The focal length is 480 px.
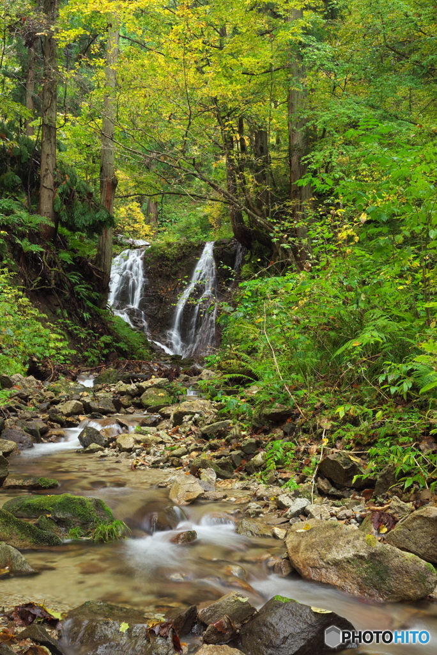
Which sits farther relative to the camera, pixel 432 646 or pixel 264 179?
pixel 264 179

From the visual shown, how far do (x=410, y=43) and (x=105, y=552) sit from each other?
44.5 ft

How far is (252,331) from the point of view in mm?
6629

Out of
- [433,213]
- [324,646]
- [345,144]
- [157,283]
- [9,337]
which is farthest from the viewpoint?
[157,283]

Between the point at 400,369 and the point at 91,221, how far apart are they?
410 inches

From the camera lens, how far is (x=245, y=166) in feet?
46.3

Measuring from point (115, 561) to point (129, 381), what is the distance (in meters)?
7.07

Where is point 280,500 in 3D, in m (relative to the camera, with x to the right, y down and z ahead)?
(0.58, 1.60, 4.46)

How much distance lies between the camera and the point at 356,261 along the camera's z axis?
5539mm

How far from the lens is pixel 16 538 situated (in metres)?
3.62

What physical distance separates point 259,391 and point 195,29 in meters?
8.67

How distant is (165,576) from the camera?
11.3 ft

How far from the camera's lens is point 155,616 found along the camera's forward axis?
9.31ft

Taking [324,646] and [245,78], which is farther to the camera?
[245,78]

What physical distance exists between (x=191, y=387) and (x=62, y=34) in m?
8.73

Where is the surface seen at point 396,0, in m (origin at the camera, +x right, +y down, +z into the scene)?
(4.12, -7.57, 11.17)

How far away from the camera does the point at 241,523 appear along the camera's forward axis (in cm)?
419

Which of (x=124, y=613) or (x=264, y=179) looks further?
(x=264, y=179)

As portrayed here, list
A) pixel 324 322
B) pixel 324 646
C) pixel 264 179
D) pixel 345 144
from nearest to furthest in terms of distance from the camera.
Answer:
pixel 324 646
pixel 324 322
pixel 345 144
pixel 264 179

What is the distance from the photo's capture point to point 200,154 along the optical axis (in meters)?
12.1

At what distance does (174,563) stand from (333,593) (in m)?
1.20

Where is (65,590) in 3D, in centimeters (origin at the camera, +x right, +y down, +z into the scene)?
(-97, 167, 306)

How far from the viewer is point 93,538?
3.93 m
